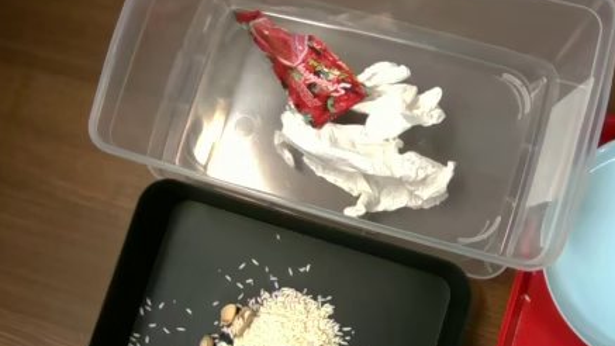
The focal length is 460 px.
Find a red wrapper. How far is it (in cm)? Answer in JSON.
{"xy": [325, 90], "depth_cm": 36.2}
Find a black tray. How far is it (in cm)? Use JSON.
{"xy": [397, 291], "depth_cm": 37.2}
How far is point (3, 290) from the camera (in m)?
0.409
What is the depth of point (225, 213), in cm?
39.3
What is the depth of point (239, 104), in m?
0.403
